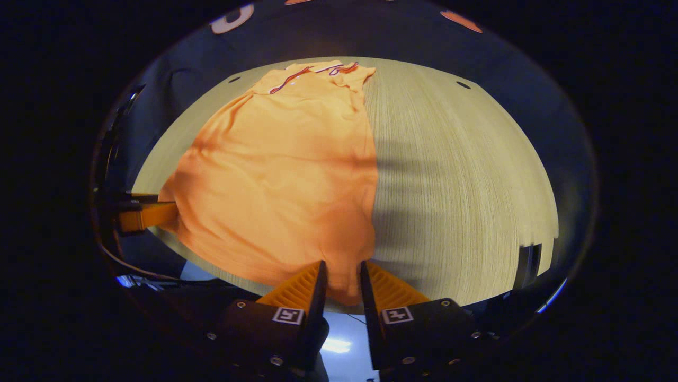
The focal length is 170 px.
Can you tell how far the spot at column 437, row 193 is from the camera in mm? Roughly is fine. 164 mm.
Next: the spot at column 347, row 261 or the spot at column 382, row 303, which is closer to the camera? The spot at column 382, row 303 is the nearer one.
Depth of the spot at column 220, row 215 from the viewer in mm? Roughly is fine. It's roughly 161 mm from the lens.
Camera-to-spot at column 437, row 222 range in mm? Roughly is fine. Estimated at 150 mm.
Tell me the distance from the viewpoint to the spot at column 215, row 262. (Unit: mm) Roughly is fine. Maybe 141 mm.
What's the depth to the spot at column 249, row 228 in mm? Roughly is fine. 155 mm from the camera.
